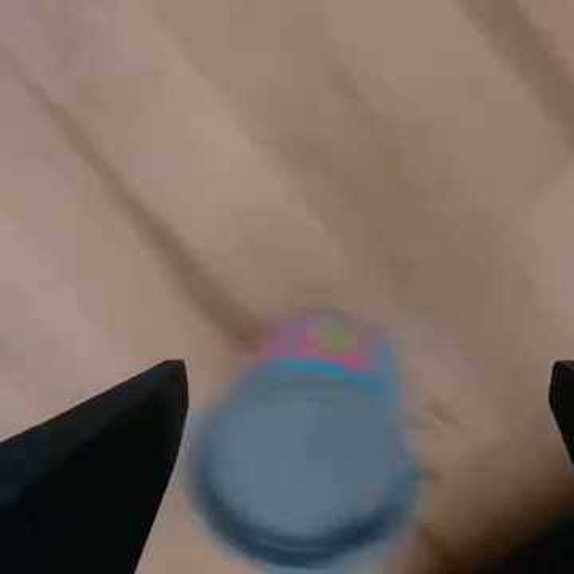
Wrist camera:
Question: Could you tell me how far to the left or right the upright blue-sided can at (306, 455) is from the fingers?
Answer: left: 1.7 cm

